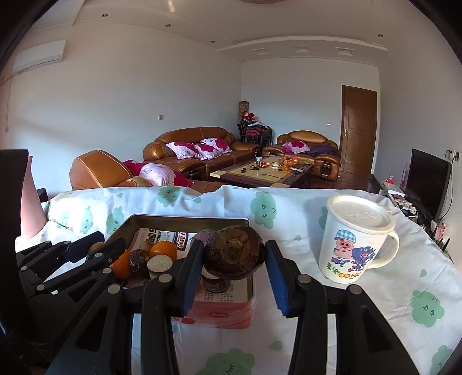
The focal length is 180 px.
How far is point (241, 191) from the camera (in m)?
0.317
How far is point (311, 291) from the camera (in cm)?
6.4
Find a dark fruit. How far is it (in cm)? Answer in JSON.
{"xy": [234, 254], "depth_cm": 10.4}
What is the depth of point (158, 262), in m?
0.194
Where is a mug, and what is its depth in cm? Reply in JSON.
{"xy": [355, 239], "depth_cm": 15.4}
